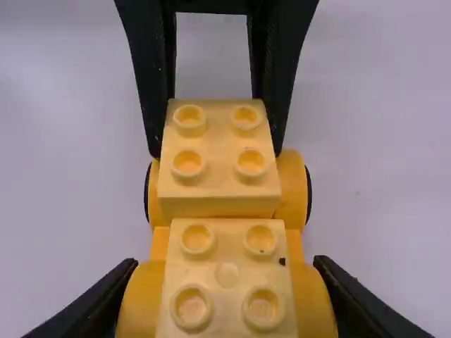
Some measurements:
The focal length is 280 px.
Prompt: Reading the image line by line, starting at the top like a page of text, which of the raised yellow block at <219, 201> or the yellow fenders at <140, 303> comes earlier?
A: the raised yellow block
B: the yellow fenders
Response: A

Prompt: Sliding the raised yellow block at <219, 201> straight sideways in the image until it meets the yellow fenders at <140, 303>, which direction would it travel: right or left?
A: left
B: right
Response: A

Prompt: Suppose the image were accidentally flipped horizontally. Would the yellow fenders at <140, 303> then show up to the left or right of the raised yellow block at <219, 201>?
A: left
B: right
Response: B

